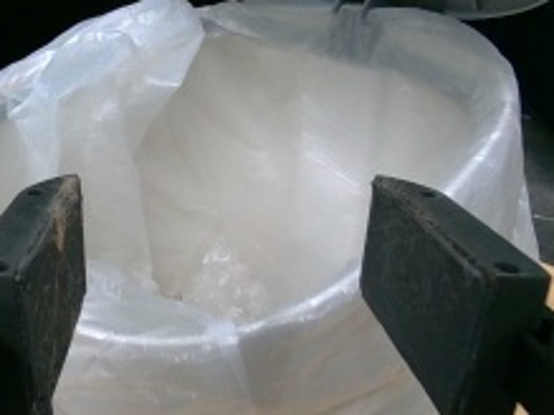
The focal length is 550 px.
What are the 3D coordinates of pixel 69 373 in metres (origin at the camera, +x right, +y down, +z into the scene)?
(-0.048, 0.039, 0.123)

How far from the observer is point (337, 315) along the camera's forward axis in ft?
0.434

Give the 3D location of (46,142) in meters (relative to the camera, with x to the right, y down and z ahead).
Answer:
(-0.099, -0.028, 0.223)

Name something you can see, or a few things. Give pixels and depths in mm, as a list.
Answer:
- pale translucent bag [203, 185]: 325 mm

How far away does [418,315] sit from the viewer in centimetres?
9.1

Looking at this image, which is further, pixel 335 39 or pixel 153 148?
pixel 153 148

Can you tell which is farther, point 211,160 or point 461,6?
point 211,160

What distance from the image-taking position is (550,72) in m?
1.629

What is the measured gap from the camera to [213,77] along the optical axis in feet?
0.964

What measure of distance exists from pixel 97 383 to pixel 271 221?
0.676 feet

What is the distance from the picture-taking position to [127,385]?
0.399 feet

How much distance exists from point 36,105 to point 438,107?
170 millimetres

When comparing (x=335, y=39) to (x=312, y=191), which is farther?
(x=312, y=191)

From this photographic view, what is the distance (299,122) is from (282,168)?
0.029 meters

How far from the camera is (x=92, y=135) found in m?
0.233

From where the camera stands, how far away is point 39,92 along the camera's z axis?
223 millimetres

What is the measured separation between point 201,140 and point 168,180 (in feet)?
0.099

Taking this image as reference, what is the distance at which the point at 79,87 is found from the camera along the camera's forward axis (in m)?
0.228
